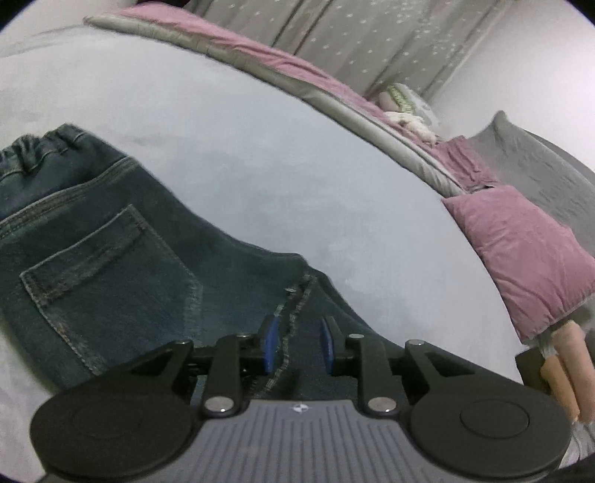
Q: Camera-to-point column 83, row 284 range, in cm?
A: Approx. 12.7 centimeters.
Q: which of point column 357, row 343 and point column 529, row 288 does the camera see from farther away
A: Point column 529, row 288.
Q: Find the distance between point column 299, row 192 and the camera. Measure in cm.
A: Approx. 39.2 centimeters.
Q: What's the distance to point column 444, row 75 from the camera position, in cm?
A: Approx. 185.6 centimeters.
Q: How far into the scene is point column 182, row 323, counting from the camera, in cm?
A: Approx. 16.8 centimeters.
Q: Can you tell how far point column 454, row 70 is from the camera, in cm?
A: Approx. 179.9 centimeters.
